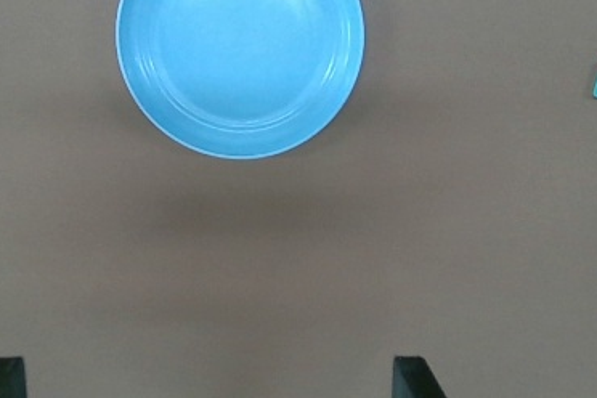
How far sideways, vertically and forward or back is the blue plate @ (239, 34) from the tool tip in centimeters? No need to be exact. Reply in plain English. The three-part move needed to put the fingertips on the blue plate @ (239, 34) is 0 centimeters to the right, 11 centimeters up and 36 centimeters forward.
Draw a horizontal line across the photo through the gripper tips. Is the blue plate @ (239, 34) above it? Yes.
